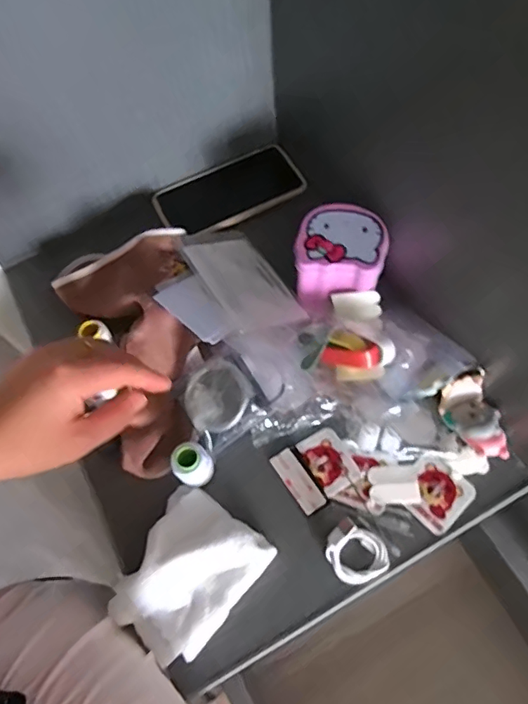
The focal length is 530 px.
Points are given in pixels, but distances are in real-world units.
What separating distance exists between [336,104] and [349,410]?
0.325m

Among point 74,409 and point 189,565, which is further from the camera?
point 189,565

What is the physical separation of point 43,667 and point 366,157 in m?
0.555

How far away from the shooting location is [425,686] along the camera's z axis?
0.513m

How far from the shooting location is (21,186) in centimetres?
52.0

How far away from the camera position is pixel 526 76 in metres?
0.541

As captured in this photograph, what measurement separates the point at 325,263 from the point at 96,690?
0.355 m

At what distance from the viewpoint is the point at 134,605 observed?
1.374 ft

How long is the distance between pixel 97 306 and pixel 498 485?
42.1 centimetres

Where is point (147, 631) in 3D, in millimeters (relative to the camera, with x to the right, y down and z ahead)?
(-93, 223, 425)

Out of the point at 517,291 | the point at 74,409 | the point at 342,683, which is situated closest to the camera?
the point at 74,409

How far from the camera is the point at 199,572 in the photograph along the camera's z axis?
0.431 m

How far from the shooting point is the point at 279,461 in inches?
18.93

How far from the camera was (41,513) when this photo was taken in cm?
121.1

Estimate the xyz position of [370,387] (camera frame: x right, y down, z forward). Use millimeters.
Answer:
(96, 32, 481)

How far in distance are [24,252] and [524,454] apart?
1.754 ft

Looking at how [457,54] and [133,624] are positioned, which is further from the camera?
[457,54]

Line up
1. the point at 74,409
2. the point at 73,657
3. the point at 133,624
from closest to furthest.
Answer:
the point at 74,409 → the point at 73,657 → the point at 133,624

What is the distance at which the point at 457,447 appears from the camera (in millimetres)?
471

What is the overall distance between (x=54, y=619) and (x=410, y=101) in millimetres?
581

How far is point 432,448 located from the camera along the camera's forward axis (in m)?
0.456

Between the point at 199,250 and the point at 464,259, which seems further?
the point at 464,259

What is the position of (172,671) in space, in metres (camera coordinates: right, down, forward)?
(-0.071, 0.249, 0.414)
